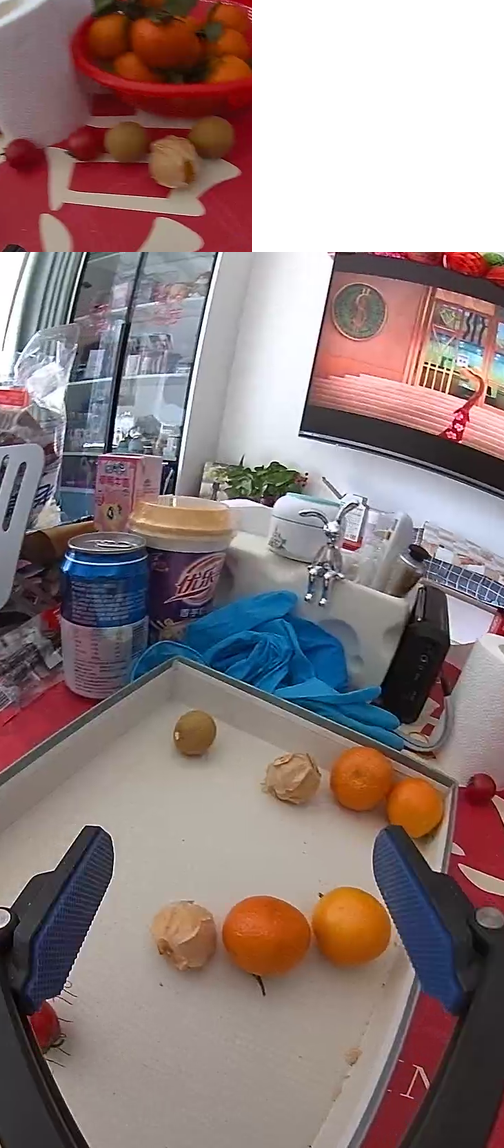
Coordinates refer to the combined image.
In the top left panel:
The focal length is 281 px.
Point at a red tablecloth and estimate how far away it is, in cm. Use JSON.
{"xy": [232, 219], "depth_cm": 14.8}
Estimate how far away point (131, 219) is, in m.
0.16
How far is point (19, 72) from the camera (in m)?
0.15
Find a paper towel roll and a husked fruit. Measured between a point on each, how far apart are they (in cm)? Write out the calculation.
Paper towel roll: at (22, 74), depth: about 14.9 cm
Husked fruit: at (172, 161), depth: about 14.7 cm
Difference in the image plane: about 10.2 cm
Depth difference = 14.9 - 14.7 = 0.2 cm
Total distance = sqrt(difference in the image plane^2 + depth difference^2) = sqrt(10.2^2 + 0.2^2) = 10.2 cm
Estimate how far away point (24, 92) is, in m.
0.16
